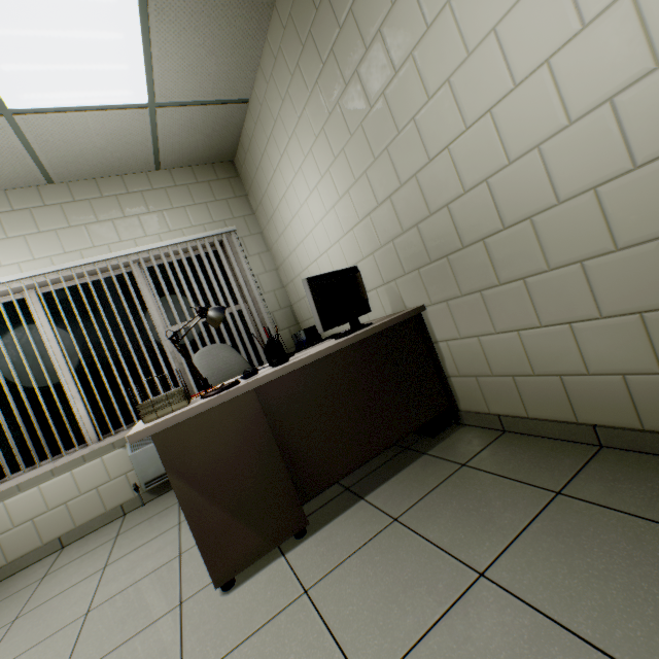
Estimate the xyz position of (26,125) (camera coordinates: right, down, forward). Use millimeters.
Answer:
(-2358, -1590, 2562)

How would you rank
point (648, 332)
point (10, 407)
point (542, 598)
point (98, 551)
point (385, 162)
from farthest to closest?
1. point (10, 407)
2. point (98, 551)
3. point (385, 162)
4. point (648, 332)
5. point (542, 598)

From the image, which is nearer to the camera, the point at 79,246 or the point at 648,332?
the point at 648,332

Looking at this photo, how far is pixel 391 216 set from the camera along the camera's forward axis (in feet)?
7.09

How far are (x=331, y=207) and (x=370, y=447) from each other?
1874 millimetres

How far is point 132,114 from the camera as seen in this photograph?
112 inches

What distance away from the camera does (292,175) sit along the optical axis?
120 inches

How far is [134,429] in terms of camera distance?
153 cm

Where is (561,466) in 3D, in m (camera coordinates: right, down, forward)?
(1.05, 0.62, 1.50)

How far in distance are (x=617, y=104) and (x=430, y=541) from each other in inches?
68.5

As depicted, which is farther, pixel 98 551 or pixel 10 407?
pixel 10 407

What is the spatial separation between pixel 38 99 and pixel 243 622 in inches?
139

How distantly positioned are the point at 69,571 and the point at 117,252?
2734 millimetres

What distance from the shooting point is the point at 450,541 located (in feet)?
4.37

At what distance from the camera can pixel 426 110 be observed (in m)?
1.69

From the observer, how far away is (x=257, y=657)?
1162 mm

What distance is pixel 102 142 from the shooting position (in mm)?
3021

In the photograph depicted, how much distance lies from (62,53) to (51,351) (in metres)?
2.32

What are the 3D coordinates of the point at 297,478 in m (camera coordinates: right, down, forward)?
(-0.18, 0.80, 1.78)

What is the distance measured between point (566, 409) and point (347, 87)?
225 centimetres

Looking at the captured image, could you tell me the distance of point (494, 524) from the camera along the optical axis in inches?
52.2

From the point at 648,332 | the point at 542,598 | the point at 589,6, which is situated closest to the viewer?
the point at 542,598

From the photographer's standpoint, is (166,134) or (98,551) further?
(166,134)
